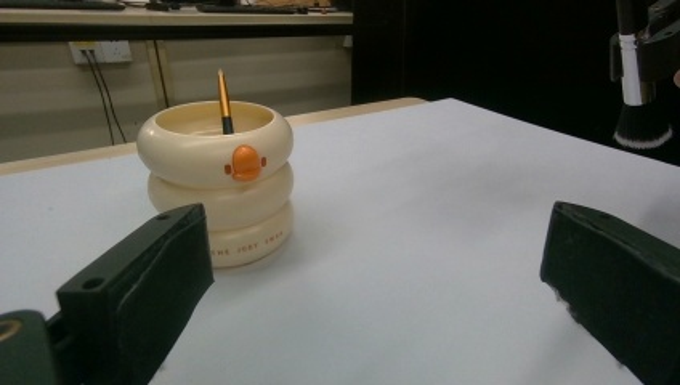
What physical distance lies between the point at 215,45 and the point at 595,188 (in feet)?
4.79

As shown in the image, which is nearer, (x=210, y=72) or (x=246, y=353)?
(x=246, y=353)

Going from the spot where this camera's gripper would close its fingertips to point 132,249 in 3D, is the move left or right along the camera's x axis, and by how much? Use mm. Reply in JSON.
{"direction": "left", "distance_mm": 49}

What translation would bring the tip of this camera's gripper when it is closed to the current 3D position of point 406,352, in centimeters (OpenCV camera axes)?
(2.9, 8.5, 8.7)

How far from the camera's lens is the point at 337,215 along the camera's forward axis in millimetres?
318

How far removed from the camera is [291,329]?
0.689 feet

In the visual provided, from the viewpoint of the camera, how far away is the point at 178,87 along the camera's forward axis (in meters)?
1.42

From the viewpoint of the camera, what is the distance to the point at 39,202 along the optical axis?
311 millimetres

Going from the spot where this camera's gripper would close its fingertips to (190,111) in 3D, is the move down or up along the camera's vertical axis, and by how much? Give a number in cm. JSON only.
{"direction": "up", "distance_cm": 6.9}

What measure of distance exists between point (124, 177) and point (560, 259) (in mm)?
393

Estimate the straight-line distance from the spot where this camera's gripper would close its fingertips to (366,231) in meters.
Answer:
0.19

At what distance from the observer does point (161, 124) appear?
0.785 feet

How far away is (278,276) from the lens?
24.7cm

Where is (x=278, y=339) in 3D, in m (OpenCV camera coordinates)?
(-0.036, 0.086, 0.204)

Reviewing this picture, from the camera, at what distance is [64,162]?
423mm

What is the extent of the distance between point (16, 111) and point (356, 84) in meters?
1.21

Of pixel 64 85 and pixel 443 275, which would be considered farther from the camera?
pixel 64 85

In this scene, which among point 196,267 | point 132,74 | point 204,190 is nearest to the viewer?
point 196,267

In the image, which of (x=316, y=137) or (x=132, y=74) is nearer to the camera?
(x=316, y=137)

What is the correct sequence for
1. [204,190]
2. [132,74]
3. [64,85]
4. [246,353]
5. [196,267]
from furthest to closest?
[132,74] > [64,85] > [204,190] > [246,353] > [196,267]

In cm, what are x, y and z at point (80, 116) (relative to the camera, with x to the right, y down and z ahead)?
(-92.0, -27.0, 122.2)

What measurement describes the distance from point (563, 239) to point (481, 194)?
1.016 ft

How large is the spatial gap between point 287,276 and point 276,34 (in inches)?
44.14

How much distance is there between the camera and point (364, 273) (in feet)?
0.84

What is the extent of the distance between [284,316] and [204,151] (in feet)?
0.37

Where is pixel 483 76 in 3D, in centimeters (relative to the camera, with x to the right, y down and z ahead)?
(51.0, -41.4, 123.3)

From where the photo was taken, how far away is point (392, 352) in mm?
200
